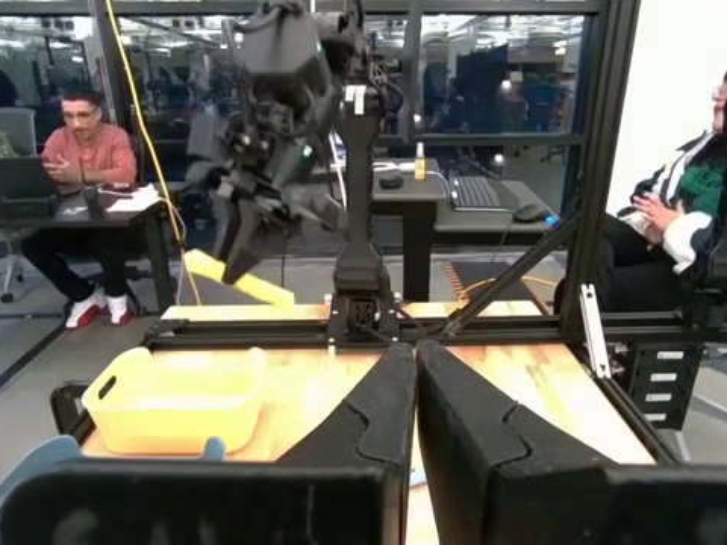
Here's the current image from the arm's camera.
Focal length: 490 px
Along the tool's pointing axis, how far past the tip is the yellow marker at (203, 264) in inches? 13.2 inches
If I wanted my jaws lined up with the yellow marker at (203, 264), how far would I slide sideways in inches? left by 6.6 inches
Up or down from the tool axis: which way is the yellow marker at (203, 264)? down
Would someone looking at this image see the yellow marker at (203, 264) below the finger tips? no
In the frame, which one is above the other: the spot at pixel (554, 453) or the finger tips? the finger tips
